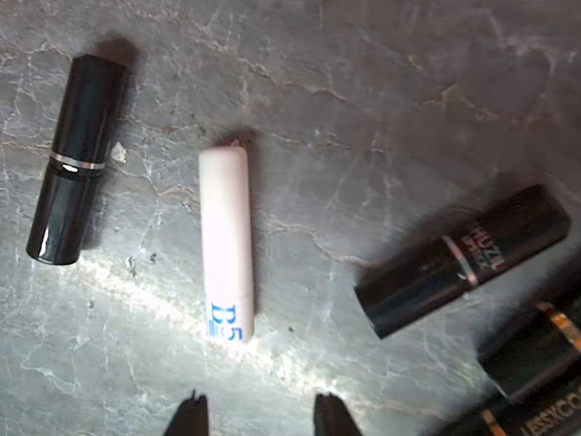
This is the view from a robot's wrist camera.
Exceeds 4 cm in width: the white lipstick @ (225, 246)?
no

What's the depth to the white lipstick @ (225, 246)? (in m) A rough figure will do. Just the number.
0.17

